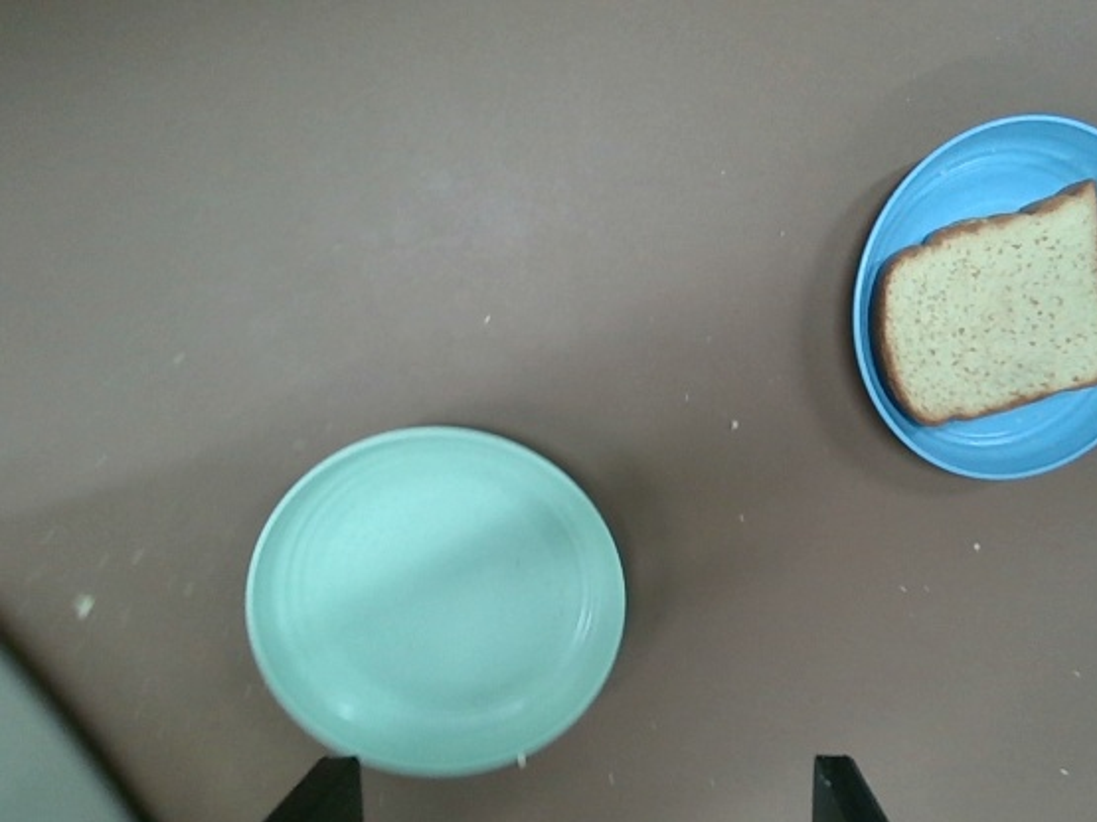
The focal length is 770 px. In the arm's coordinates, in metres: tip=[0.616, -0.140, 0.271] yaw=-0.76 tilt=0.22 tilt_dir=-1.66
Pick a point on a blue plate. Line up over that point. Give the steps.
Blue plate: at (1009, 163)
Where the gripper would land: (553, 482)
Gap right in the picture ~ 0.261 m
Gap up in the picture ~ 0.161 m
Picture right, in the arm's axes = (cos(yaw), sin(yaw)) = (cos(-0.76), sin(-0.76)) = (0.725, -0.689)
Picture up, in the arm's axes = (-sin(yaw), cos(yaw)) = (0.689, 0.725)
Move = gap right * picture right + gap up * picture up = 0.261 * (0.725, -0.689) + 0.161 * (0.689, 0.725) = (0.300, -0.063) m
New position = tip + move = (0.616, -0.140) + (0.300, -0.063) = (0.916, -0.203) m
Distance to move = sqrt(0.300**2 + (-0.063)**2) = 0.307 m
Lined up to begin with (within 0.02 m)? 0.307 >= 0.02, so no
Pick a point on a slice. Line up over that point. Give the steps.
Slice: at (995, 317)
Where the gripper would land: (553, 482)
Gap right in the picture ~ 0.249 m
Gap up in the picture ~ 0.078 m
Picture right, in the arm's axes = (cos(yaw), sin(yaw)) = (cos(-0.76), sin(-0.76)) = (0.725, -0.689)
Picture up, in the arm's axes = (-sin(yaw), cos(yaw)) = (0.689, 0.725)
Move = gap right * picture right + gap up * picture up = 0.249 * (0.725, -0.689) + 0.078 * (0.689, 0.725) = (0.234, -0.115) m
New position = tip + move = (0.616, -0.140) + (0.234, -0.115) = (0.850, -0.255) m
Distance to move = sqrt(0.234**2 + (-0.115)**2) = 0.261 m
Lined up to begin with (within 0.02 m)? 0.261 >= 0.02, so no
